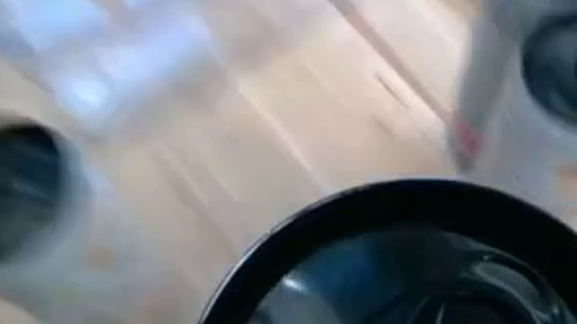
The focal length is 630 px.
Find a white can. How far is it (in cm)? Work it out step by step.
Location: (32, 229)
Opposite edges: (8, 299), (88, 160)
Apparent span = sqrt((88 - 8)^2 + (299 - 160)^2) = 160 px
Real span: about 5.6 cm
Depth = focal length * real span / apparent span = 630 * 5.6 / 160 = 22.1 cm
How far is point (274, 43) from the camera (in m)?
0.420
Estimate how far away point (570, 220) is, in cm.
27.1
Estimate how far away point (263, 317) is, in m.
0.080
